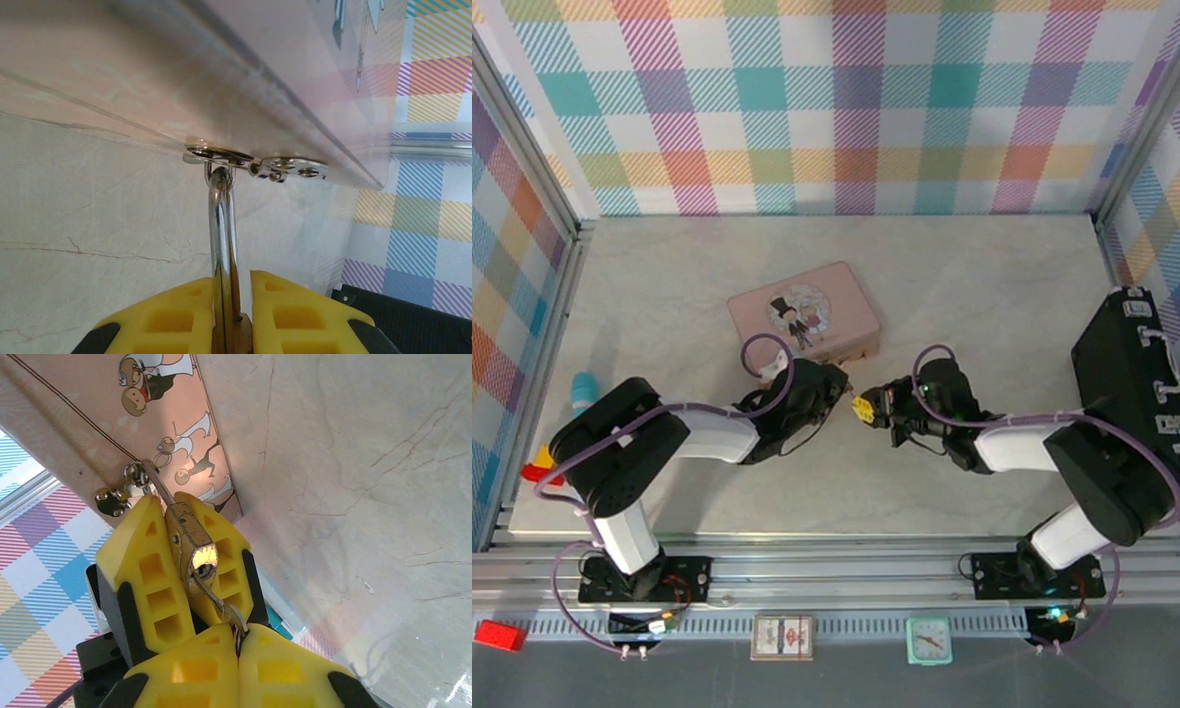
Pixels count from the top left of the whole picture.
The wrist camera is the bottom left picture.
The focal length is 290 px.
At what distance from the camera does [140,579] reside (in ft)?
0.346

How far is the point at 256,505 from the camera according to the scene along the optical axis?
216 millimetres

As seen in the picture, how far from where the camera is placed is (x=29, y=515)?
726 millimetres

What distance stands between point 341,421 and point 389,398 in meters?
0.020

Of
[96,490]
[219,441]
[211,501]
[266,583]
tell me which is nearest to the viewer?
[96,490]

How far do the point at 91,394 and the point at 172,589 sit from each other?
0.283ft

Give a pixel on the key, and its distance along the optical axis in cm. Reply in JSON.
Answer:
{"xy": [223, 610], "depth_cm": 9.3}

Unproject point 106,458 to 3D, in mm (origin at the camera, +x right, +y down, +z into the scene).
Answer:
(-61, -36, 141)

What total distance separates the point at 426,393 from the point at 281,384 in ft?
0.166

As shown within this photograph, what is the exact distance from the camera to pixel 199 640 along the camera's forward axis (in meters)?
0.079

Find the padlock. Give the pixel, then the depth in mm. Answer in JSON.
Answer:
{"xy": [193, 551], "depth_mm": 100}

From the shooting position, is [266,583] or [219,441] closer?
[219,441]

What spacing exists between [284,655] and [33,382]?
0.126 metres

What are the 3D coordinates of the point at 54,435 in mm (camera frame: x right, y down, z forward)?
(-75, -41, 121)

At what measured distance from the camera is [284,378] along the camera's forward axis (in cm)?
9.9

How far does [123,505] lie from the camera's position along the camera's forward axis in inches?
6.32

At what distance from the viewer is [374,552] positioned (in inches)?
5.11

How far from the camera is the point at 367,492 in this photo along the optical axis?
10.6cm

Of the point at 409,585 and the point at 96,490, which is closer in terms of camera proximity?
the point at 409,585
